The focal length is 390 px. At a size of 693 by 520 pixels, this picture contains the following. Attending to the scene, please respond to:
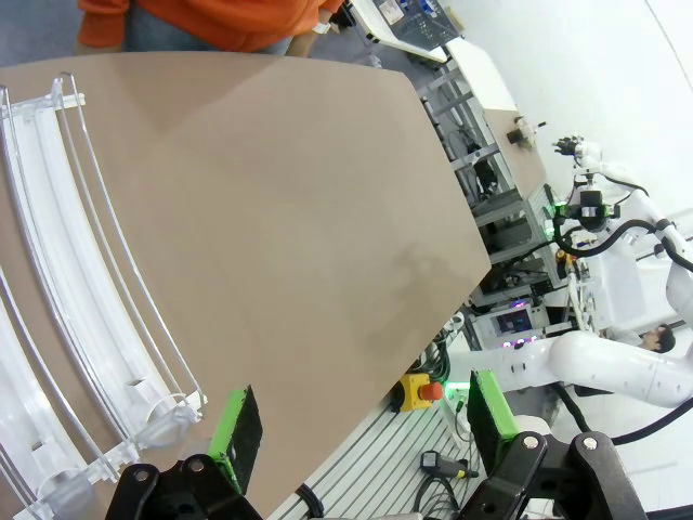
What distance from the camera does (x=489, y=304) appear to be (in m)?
2.752

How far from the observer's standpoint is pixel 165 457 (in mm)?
331

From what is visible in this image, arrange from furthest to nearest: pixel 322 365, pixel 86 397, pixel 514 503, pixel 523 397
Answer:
pixel 523 397 > pixel 322 365 > pixel 86 397 > pixel 514 503

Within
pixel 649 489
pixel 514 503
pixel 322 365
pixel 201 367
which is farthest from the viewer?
pixel 649 489

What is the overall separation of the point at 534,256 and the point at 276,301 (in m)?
2.503

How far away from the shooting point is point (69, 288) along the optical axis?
30.0 centimetres

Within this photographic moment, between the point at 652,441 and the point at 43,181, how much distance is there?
3.408 metres

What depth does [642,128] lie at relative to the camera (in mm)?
2855

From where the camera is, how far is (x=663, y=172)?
2893 millimetres

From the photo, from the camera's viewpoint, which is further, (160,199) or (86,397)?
(160,199)

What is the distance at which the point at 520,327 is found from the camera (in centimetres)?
269.4

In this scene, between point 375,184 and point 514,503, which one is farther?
point 375,184

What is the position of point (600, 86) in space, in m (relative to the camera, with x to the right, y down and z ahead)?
(2.385, -1.885, 2.937)

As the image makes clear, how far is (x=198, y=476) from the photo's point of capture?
0.094m

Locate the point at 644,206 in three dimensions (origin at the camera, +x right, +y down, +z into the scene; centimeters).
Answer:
(72.1, -18.4, 77.3)

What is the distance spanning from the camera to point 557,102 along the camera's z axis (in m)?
3.282

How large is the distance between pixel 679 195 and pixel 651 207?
3305 millimetres

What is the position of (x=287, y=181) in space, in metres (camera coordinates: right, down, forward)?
(-0.098, -0.146, 0.556)

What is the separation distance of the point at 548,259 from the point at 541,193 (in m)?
0.987

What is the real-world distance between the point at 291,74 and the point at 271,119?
0.138 m

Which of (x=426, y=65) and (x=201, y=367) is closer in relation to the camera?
(x=201, y=367)

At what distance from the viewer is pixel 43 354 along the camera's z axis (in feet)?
0.881

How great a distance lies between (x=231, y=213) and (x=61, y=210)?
212 mm
